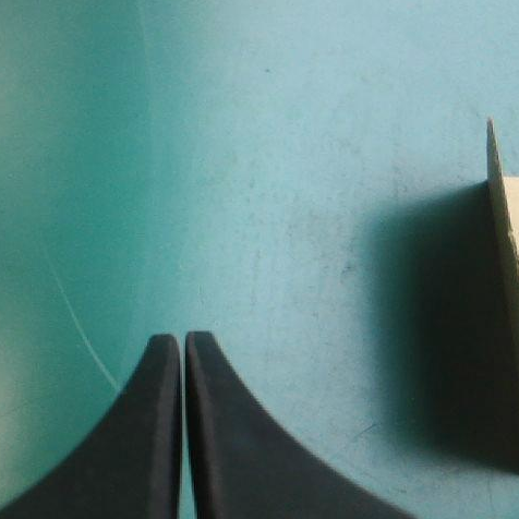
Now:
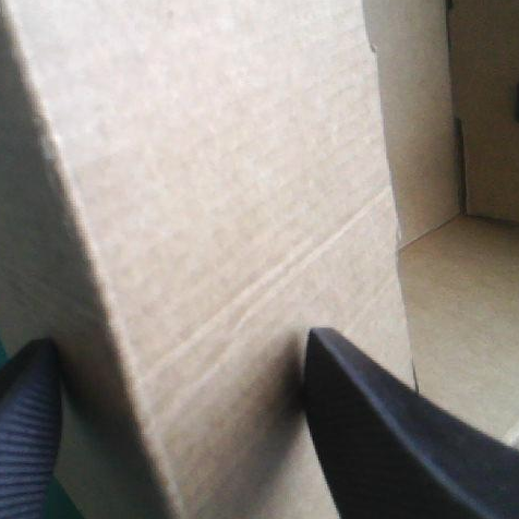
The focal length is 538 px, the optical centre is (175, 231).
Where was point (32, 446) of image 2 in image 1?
on the gripper
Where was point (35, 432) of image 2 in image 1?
on the gripper
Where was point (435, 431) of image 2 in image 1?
on the gripper
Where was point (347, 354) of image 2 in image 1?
on the gripper
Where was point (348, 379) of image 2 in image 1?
on the gripper
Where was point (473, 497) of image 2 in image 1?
on the gripper
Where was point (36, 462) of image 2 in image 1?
on the gripper
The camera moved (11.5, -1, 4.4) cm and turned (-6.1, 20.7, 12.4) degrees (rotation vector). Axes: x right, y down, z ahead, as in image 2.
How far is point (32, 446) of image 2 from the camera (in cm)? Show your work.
Same point in image 1: it moves with the camera, so can't triangulate
Depth by eye ≈ 9.8 cm
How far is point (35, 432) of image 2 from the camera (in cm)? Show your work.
Same point in image 1: it moves with the camera, so can't triangulate
Depth by eye ≈ 10.0 cm
